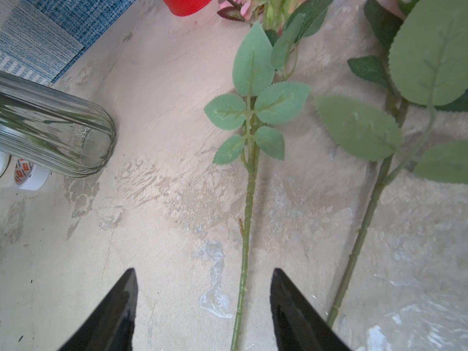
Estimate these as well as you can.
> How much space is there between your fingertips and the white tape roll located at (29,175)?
roughly 42.3 cm
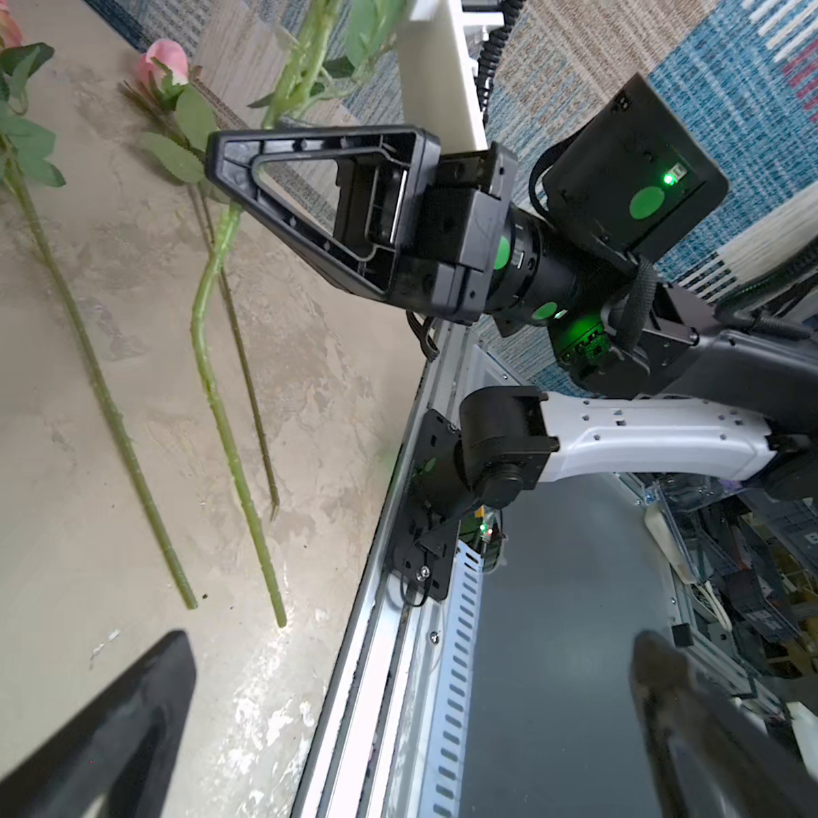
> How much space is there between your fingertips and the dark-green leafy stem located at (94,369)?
roughly 32.4 cm
